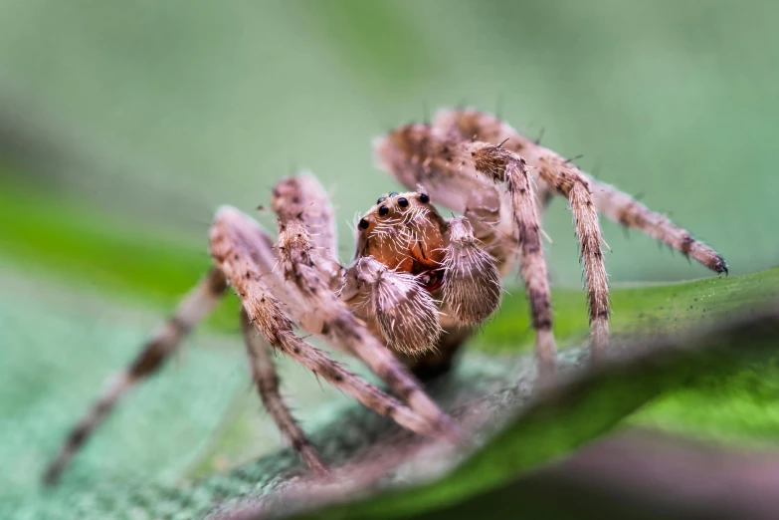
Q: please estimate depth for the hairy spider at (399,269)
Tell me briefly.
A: Approximately 2.5 cm.
